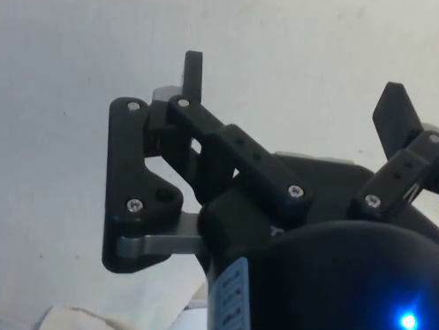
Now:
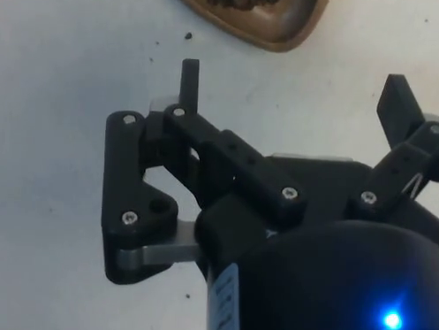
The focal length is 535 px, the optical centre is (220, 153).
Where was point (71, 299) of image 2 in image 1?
[77, 200]
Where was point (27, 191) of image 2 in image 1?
[46, 95]
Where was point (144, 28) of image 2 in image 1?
out of view
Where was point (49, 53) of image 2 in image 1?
out of view
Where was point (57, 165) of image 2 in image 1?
[74, 71]
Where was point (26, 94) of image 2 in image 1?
[53, 4]
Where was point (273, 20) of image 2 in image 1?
out of view
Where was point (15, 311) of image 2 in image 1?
[26, 211]
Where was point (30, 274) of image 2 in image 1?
[42, 175]
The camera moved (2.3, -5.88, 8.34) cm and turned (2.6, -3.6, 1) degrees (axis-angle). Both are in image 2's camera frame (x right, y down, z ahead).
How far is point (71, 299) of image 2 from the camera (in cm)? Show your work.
Match in image 1: (77, 200)
Lens distortion: small
With the camera's turn undone = (77, 200) rotated by (-2.6, 3.6, -1) degrees = (113, 226)
Disparity in y = 226 − 299 = -73 px
Pixels from centre = 226 − 153 = 73 px
Depth = (focal length × move down − pixels from centre × move ahead) / disparity = (535 × (-5.88) − 73 × 8.34) / (-73) = (-3145.8 − 608.82) / (-73) = -3754.62 / (-73) = 51.4 cm
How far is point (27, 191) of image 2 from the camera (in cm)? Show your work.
Match in image 1: (46, 95)
Lens distortion: small
With the camera's turn undone = (46, 95) rotated by (-2.6, 3.6, -1) degrees = (82, 123)
Disparity in y = 123 − 191 = -68 px
Pixels from centre = 123 − 153 = -30 px
Depth = (focal length × move down − pixels from centre × move ahead) / disparity = (535 × (-5.88) − (-30) × 8.34) / (-68) = (-3145.8 − (-250.2)) / (-68) = -2895.6 / (-68) = 42.6 cm
